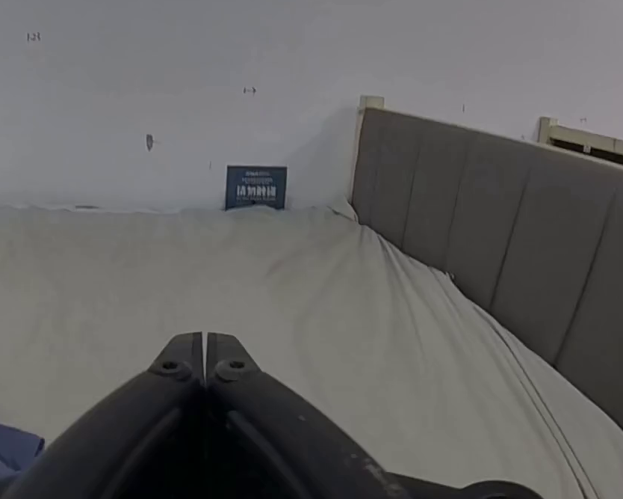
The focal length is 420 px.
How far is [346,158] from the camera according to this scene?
1280 millimetres

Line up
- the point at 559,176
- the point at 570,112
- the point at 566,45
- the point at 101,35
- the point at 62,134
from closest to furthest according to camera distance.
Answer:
the point at 559,176 < the point at 101,35 < the point at 62,134 < the point at 566,45 < the point at 570,112

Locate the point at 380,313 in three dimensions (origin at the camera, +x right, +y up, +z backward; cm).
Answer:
(11.2, -10.5, -68.6)

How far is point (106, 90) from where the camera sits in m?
0.97

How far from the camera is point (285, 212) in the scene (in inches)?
45.81

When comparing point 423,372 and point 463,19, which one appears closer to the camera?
point 423,372

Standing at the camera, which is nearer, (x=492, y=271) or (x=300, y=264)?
(x=492, y=271)

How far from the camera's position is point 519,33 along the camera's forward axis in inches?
52.32

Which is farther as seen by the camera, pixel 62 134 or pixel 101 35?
pixel 62 134

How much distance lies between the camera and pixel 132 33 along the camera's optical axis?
93.5 centimetres

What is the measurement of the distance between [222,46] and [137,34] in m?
0.23

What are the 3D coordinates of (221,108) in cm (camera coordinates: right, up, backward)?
(-24.2, 38.5, -109.6)

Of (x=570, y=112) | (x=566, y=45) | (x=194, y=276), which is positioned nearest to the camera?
(x=194, y=276)

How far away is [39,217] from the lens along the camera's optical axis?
0.89 metres

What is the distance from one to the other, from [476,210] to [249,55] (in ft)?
2.43

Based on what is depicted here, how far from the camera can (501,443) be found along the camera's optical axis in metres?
0.45

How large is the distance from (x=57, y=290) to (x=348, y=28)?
1.03 metres

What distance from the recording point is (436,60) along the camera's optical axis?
1.26 meters

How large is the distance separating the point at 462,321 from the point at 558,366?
0.17 metres

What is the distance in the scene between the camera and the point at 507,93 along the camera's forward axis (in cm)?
139.9

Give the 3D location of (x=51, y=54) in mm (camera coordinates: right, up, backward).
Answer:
(-677, 496, -878)

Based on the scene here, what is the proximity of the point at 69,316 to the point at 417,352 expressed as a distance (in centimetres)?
50.4

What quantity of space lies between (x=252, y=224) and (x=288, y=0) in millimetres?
629
